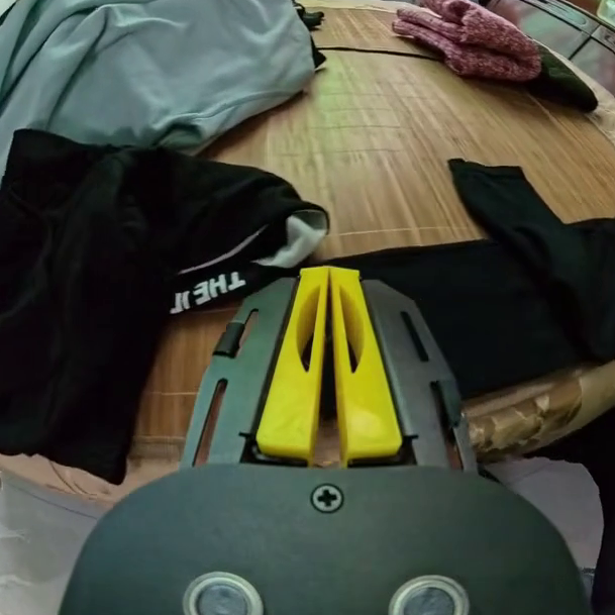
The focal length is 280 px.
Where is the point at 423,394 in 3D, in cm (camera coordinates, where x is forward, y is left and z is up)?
(7.3, -3.1, -2.4)

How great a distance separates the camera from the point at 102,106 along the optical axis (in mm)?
266

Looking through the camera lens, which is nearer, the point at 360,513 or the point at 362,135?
the point at 360,513

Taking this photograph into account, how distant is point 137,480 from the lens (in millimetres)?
195

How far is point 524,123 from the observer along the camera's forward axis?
1.347 feet

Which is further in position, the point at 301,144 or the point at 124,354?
the point at 301,144

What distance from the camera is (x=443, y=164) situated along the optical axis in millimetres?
337

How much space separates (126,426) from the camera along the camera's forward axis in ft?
0.647

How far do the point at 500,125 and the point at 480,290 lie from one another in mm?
415

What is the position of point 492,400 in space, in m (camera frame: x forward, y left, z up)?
(0.209, -0.157, -0.084)

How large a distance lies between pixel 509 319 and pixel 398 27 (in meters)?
0.883

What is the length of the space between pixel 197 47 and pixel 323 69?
0.279 m

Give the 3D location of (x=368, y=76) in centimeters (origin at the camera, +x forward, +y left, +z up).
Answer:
(45.3, -11.8, 46.8)

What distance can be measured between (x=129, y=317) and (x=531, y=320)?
364 millimetres

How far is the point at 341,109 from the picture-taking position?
0.393 m

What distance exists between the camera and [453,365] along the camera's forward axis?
21.3cm

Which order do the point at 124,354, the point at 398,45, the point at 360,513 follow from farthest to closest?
the point at 398,45
the point at 124,354
the point at 360,513

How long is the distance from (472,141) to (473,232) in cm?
21.3

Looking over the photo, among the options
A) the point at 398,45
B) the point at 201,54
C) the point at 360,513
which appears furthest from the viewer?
the point at 398,45

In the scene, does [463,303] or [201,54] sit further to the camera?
[201,54]

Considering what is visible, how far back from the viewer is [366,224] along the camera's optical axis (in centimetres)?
28.9

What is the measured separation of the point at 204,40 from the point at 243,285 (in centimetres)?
42.1

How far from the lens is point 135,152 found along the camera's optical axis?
0.205 m
